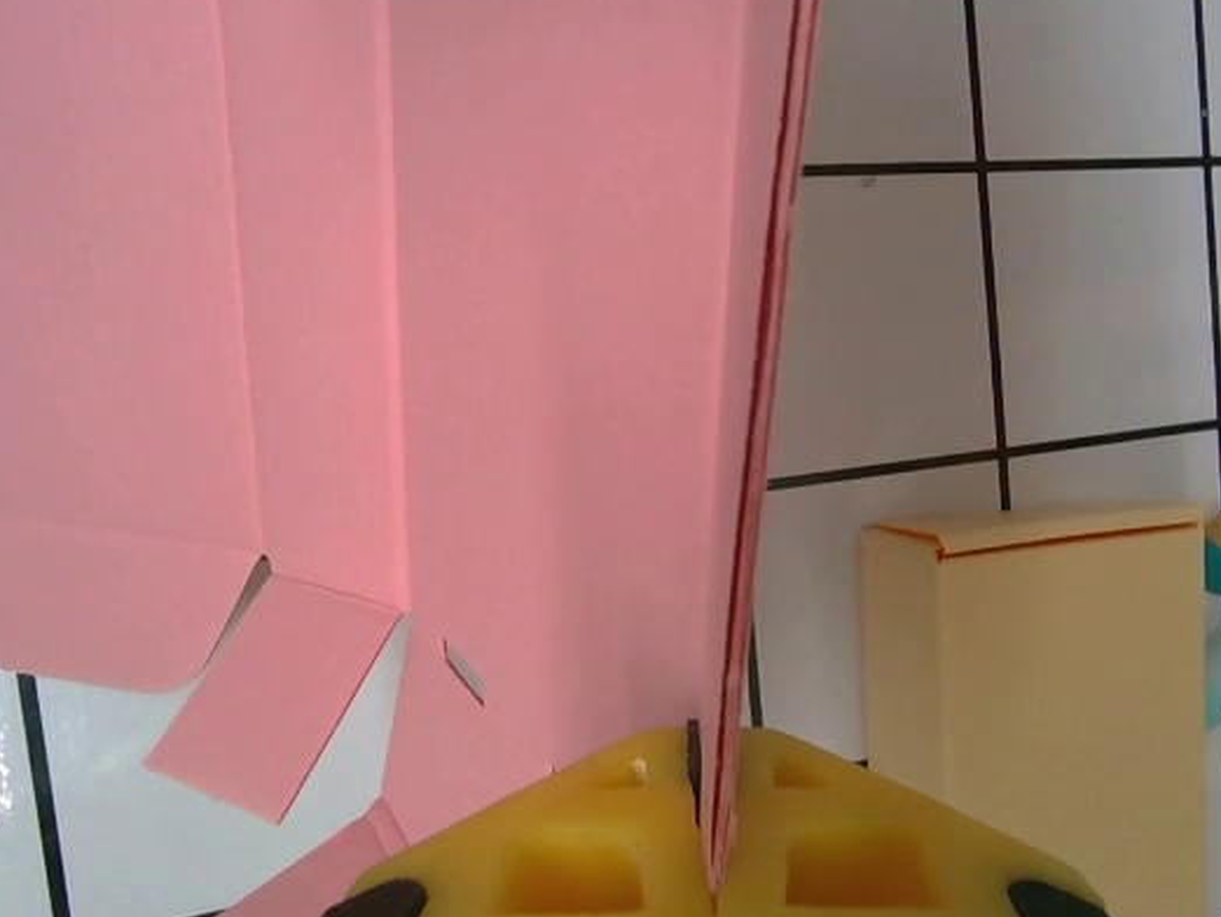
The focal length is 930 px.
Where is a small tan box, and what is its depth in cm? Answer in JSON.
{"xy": [1035, 693], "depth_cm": 28.2}
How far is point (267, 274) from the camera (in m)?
0.201
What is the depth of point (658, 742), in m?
0.085
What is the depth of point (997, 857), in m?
0.065
